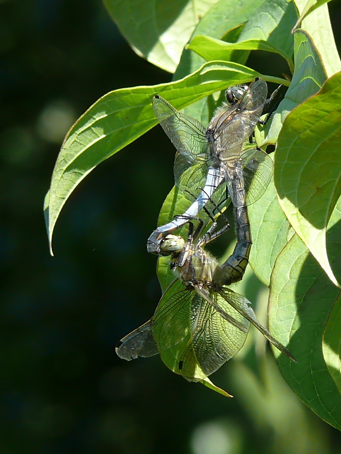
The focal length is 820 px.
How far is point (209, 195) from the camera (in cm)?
20.4
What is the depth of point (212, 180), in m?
0.205
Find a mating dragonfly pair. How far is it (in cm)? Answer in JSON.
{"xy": [200, 277], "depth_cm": 21.0}
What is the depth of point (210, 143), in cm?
21.0
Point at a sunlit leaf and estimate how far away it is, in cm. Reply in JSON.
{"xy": [126, 125], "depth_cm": 19.3}
